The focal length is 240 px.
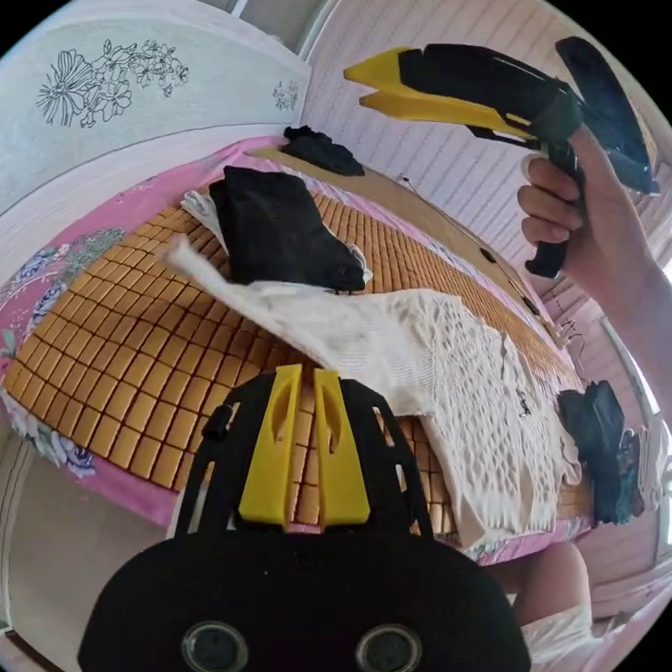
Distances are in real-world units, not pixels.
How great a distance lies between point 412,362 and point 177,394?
0.356 meters

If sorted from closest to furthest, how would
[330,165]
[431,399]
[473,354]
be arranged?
1. [431,399]
2. [473,354]
3. [330,165]

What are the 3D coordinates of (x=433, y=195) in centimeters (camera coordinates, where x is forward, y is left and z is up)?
(162.0, -73.9, 106.2)

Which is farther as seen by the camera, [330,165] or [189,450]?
[330,165]

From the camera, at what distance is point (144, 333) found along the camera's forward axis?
235 mm

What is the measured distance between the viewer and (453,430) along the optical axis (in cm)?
36.6

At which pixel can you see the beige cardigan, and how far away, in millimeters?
(447, 366), 462 millimeters

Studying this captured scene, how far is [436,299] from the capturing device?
603 millimetres

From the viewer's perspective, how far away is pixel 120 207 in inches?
13.65

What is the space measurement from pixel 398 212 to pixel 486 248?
99.7 centimetres

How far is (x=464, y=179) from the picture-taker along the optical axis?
4.873 feet

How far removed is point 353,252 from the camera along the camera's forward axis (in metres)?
0.487

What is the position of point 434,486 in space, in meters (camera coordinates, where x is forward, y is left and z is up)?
(0.287, -0.145, -0.206)

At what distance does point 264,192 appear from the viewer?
446 mm

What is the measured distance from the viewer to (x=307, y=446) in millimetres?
251

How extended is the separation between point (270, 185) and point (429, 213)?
47.55 inches

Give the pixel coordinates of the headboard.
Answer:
(127,107)

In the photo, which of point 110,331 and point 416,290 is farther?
point 416,290

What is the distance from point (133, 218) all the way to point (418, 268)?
0.735 metres
